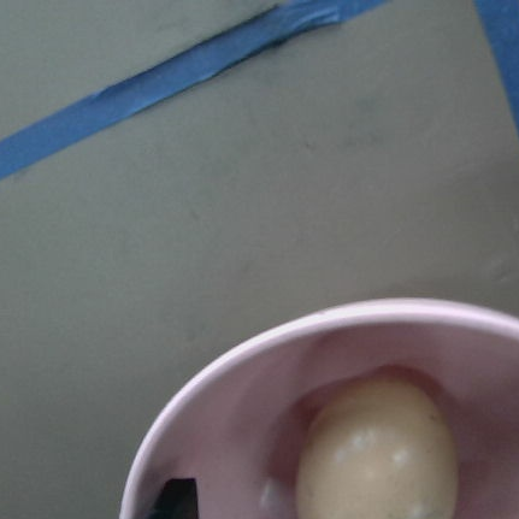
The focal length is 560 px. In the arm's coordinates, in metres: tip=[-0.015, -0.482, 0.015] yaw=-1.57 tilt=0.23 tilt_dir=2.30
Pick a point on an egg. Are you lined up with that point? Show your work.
Egg: pixel (378, 460)
Going straight down, the gripper lands at: (364, 490)
Gap right in the image ≈ 0.006 m
Gap up in the image ≈ 0.021 m
Image right, in the arm's axes = (cos(yaw), sin(yaw)) = (cos(-1.57), sin(-1.57)) = (0.001, -1.000)
Image up, in the arm's axes = (-sin(yaw), cos(yaw)) = (1.000, 0.001)
Move = gap right × image right + gap up × image up = 0.006 × (0.001, -1.000) + 0.021 × (1.000, 0.001) = (0.021, -0.006) m
New position = tip + move = (-0.015, -0.482) + (0.021, -0.006) = (0.006, -0.488) m
Distance to move = √(0.021² + (-0.006)²) = 0.022 m
Lined up (within 0.02 m)? 0.022 ≥ 0.02, so no
